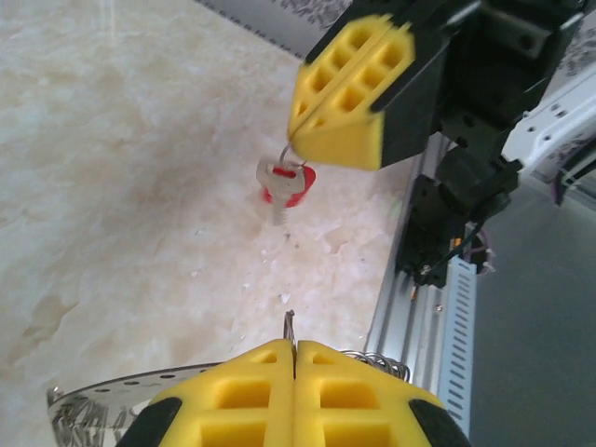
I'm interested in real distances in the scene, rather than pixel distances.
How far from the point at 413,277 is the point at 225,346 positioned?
256 mm

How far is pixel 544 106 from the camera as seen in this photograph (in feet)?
1.275

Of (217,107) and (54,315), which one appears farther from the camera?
(217,107)

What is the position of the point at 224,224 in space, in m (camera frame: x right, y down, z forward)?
(-0.076, -0.002, 0.420)

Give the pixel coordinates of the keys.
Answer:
[287,182]

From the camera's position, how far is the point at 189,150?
1.528ft

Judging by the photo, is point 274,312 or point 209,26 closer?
point 274,312

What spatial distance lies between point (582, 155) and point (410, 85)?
2.355 ft

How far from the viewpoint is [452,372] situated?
1.337 feet

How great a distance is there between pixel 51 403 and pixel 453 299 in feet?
1.434

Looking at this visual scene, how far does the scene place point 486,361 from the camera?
1.412 ft

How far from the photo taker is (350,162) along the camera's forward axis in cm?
16.2

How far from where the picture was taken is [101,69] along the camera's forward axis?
1.628 feet

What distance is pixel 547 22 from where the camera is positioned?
13.1cm

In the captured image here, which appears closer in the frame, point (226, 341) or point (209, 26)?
point (226, 341)

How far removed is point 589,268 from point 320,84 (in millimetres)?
672

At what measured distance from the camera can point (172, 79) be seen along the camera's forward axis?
0.533 metres

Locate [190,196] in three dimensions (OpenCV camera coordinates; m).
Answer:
(-0.118, -0.036, 0.426)
